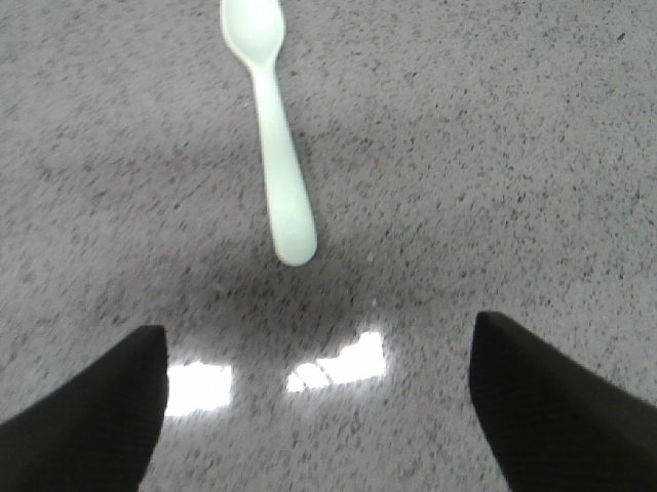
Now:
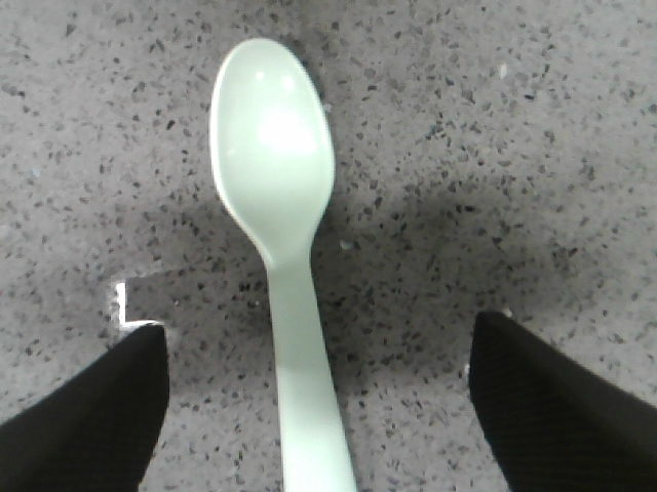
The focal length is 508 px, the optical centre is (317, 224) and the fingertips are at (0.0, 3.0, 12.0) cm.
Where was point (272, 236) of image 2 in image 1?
[255, 57]
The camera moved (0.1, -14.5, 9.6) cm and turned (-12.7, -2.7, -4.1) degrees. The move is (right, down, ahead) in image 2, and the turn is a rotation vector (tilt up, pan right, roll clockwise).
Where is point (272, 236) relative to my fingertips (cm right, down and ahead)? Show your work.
Match in image 1: (255, 57)
Lens distortion: small
Corrected for the turn = (255, 57) rotated by (12.7, 2.7, 4.1) degrees = (292, -83)
Shift in y = -83 - 236 = -319 px
Pixels from centre = -83 - 224 = -307 px
Depth = (focal length · move down - pixels from centre · move ahead) / shift = (508 · (-14.5) - (-307) · 9.6) / (-319) = (-7366 - (-2947.2)) / (-319) = -4418.8 / (-319) = 13.9 cm
Right of the camera = (x - centre x) · depth / focal length = (272 - 317) · 13.9 / 508 = -1.2 cm
Down from the camera = (y - centre y) · depth / focal length = (236 - 224) · 13.9 / 508 = 0.3 cm
From the fingertips = (right, down, depth) - fingertips = (-1.2, 0.3, 13.9) - (0.0, 3.0, 12.0) = (-1.2, -2.7, 1.9) cm
Between the fingers? no
